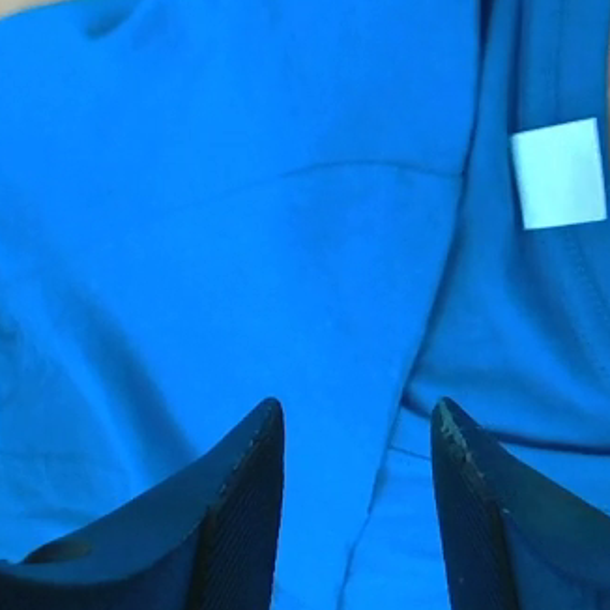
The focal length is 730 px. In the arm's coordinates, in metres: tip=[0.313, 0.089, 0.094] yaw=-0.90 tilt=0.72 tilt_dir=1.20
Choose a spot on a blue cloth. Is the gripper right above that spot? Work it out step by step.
Blue cloth: pixel (79, 227)
Spot straight below the gripper: (459, 329)
Error right in the image ≈ -0.139 m
Error up in the image ≈ 0.023 m
Image right, in the arm's axes = (cos(yaw), sin(yaw)) = (cos(-0.90), sin(-0.90)) = (0.622, -0.783)
Image up, in the arm's axes = (-sin(yaw), cos(yaw)) = (0.783, 0.622)
Move = error right · image right + error up · image up = -0.139 · (0.622, -0.783) + 0.023 · (0.783, 0.622) = (-0.068, 0.123) m
New position = tip + move = (0.313, 0.089) + (-0.068, 0.123) = (0.245, 0.212) m
Distance to move = √((-0.068)² + 0.123²) = 0.141 m
Lined up (within 0.02 m)? 0.141 ≥ 0.02, so no
